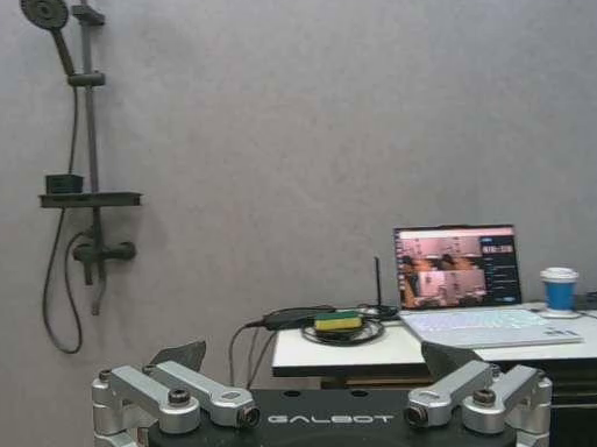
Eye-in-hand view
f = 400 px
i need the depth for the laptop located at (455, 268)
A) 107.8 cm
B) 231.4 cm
A)
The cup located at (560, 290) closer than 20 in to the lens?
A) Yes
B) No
B)
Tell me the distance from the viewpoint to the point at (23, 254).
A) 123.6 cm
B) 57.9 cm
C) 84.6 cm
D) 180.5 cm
A)
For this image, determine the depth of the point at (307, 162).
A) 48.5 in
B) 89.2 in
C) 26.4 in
A)
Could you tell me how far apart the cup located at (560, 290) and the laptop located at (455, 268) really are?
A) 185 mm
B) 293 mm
B)
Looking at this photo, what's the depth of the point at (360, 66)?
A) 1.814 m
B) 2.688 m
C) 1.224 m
C)
